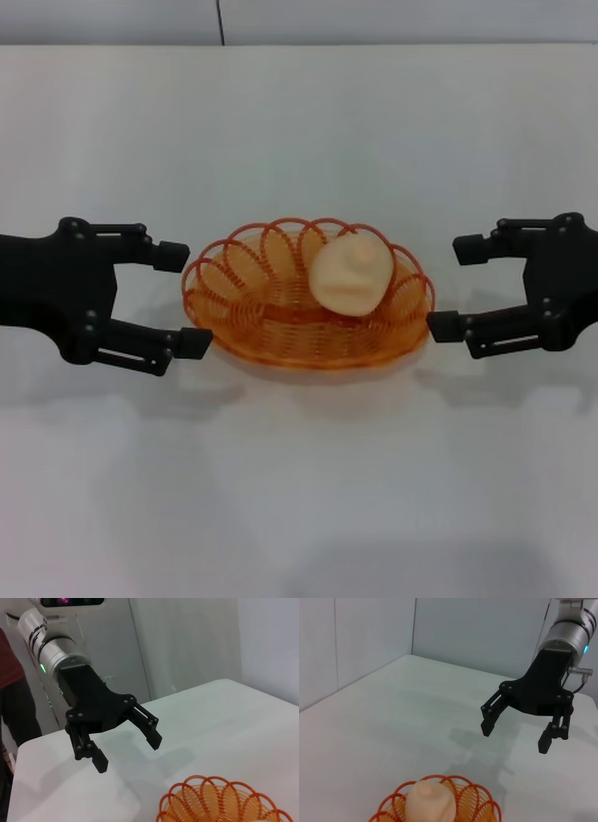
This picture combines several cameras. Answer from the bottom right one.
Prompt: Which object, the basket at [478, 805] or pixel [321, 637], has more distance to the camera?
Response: It would be pixel [321, 637].

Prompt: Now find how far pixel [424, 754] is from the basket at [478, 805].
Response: Roughly 0.162 m.

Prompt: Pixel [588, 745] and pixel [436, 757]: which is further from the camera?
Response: Pixel [588, 745] lies farther out.

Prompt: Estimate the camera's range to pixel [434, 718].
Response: Maybe 0.594 m.

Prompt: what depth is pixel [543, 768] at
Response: It's 0.498 m away.

